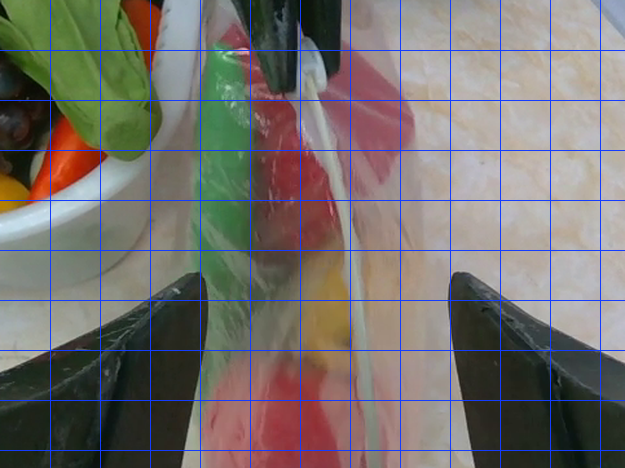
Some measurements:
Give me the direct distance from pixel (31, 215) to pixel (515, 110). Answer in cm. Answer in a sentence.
The distance is about 40.6 cm.

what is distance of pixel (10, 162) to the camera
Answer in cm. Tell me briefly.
About 34.3 cm.

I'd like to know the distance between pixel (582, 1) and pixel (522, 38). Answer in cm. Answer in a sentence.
My estimate is 10.6 cm.

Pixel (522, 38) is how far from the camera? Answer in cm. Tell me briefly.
52.9 cm.

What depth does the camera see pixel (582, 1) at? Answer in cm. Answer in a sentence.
It's about 56.7 cm away.

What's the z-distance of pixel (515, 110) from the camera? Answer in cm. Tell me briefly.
49.0 cm, roughly.

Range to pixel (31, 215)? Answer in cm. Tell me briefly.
23.5 cm, roughly.

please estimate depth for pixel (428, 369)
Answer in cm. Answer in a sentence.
That's 38.6 cm.

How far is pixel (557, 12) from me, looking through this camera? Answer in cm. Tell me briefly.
Approximately 55.2 cm.

